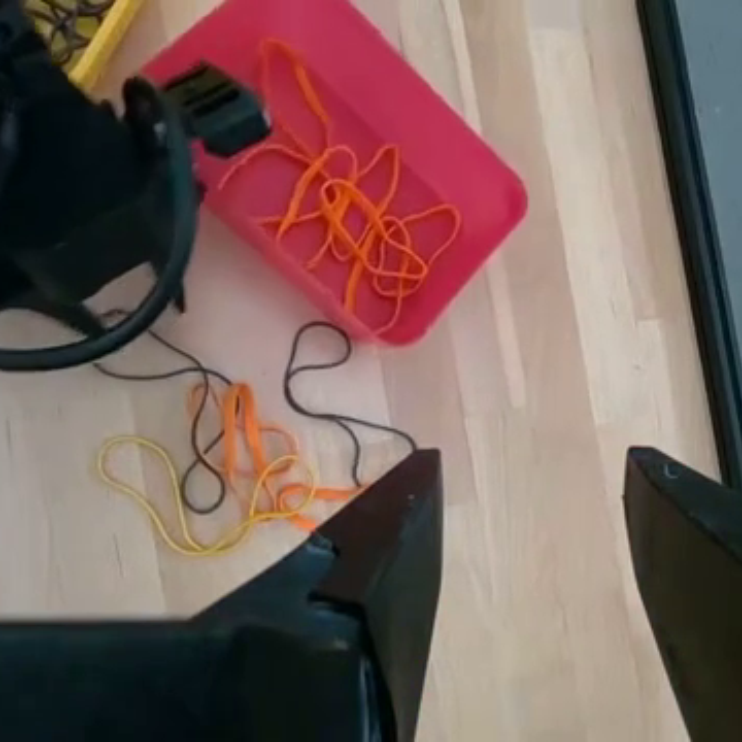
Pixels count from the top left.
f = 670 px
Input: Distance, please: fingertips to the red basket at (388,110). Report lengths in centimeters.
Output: approx. 36.9 centimeters
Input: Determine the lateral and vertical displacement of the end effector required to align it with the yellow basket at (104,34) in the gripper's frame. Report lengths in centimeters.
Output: 18.2 centimeters to the left / 9.5 centimeters up
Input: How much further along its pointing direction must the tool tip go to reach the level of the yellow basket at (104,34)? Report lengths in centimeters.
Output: approx. 25.5 centimeters
